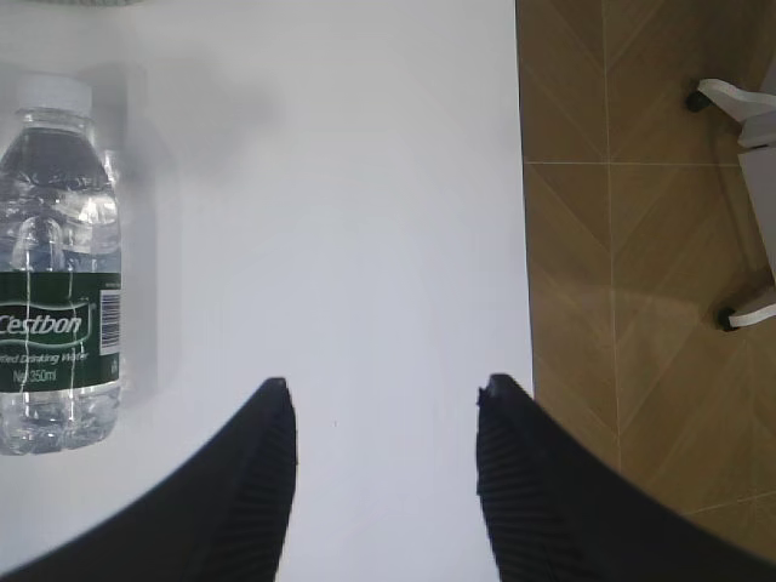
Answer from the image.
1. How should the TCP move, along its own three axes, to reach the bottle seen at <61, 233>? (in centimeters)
Left: 14.6 cm, down: 2.6 cm and forward: 16.3 cm
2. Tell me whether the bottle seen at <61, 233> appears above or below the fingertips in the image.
Above
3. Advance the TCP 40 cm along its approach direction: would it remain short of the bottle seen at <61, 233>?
No
